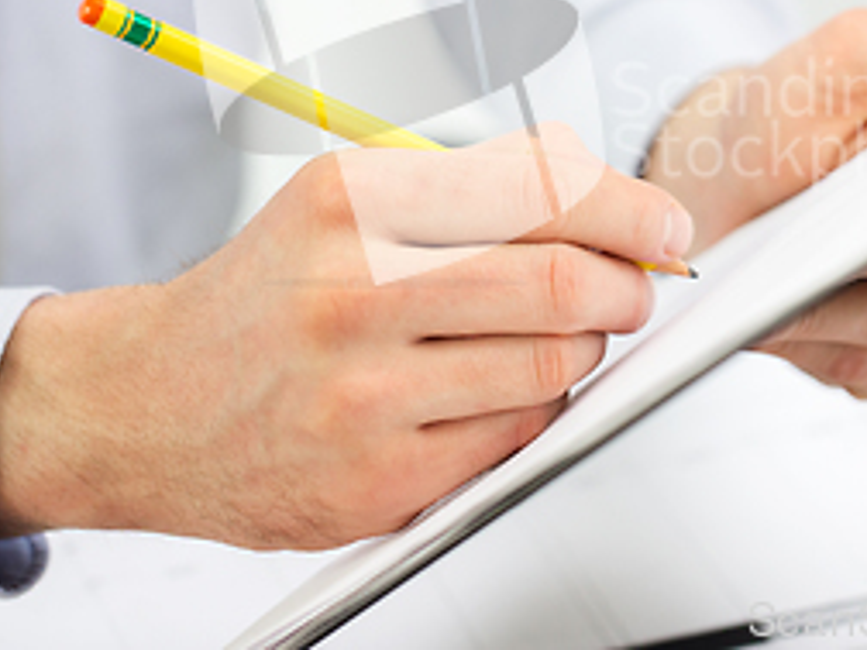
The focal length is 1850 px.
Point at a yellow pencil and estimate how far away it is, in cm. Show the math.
Position in the image: (259, 84)
Endpoints: (80, 8), (693, 269)
Apparent size = sqrt((693 - 80)^2 + (269 - 8)^2) = 666 px
Real size ≈ 15.9 cm
Distance = focal length * real size / apparent size = 1850 * 15.9 / 666 = 44.2 cm
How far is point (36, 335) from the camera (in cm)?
47.7
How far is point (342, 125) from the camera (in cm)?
45.7
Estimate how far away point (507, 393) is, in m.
0.442
